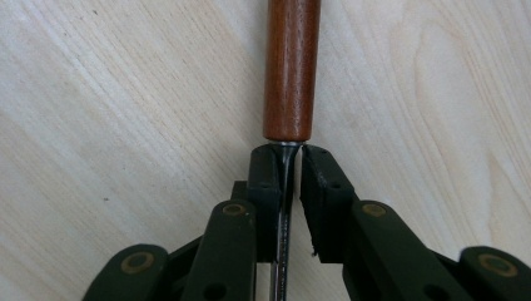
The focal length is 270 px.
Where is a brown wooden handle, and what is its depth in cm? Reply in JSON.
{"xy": [293, 14], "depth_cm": 7.6}
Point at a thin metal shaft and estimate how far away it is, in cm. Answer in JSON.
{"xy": [286, 148], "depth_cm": 8.8}
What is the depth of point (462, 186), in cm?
13.1
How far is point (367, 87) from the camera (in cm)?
11.4
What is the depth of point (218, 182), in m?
0.112
